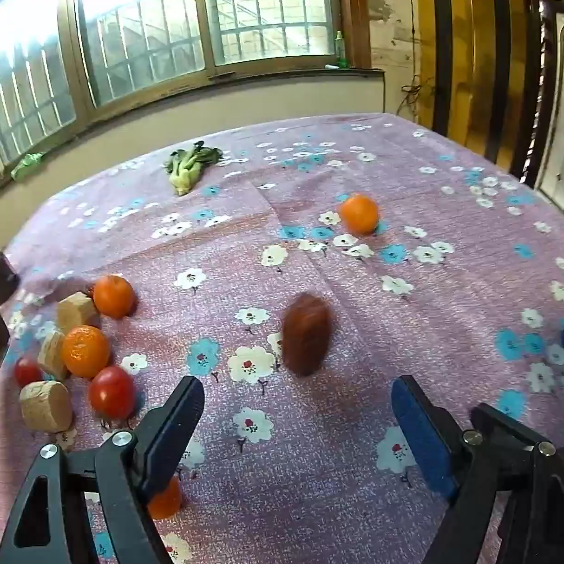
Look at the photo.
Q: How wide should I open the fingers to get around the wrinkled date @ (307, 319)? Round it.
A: 1 inch
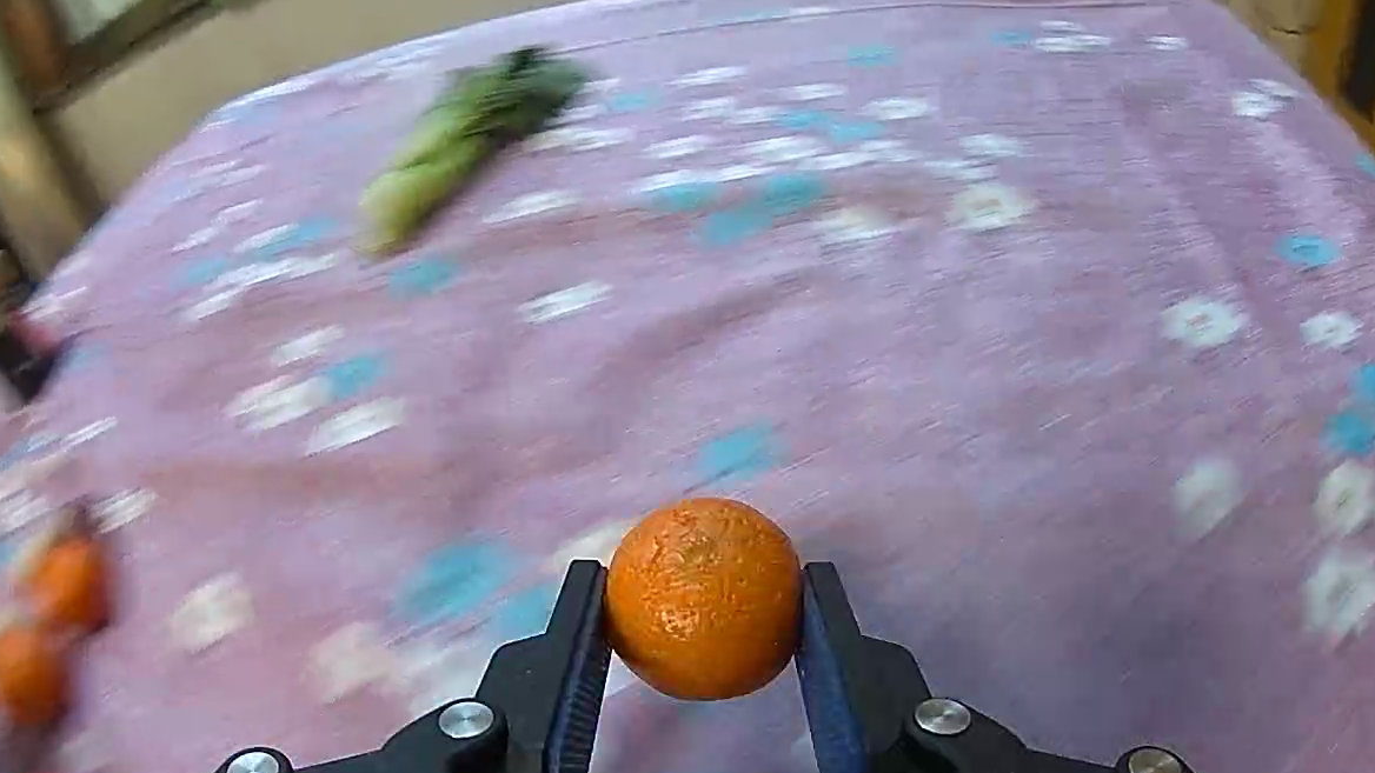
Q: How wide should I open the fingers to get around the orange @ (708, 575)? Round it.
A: 1 inch
